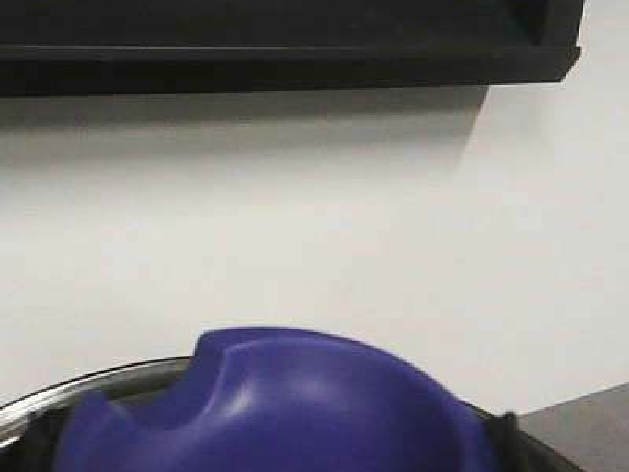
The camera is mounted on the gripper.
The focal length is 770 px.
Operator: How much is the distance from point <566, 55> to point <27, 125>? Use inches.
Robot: 13.3 inches
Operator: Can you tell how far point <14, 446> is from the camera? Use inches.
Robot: 3.7 inches
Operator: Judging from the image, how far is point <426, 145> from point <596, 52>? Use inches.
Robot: 6.6 inches
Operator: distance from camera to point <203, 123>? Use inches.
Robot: 18.1 inches
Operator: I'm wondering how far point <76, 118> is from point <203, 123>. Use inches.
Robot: 3.0 inches
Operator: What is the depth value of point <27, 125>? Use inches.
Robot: 16.0 inches
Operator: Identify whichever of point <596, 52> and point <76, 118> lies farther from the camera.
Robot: point <596, 52>
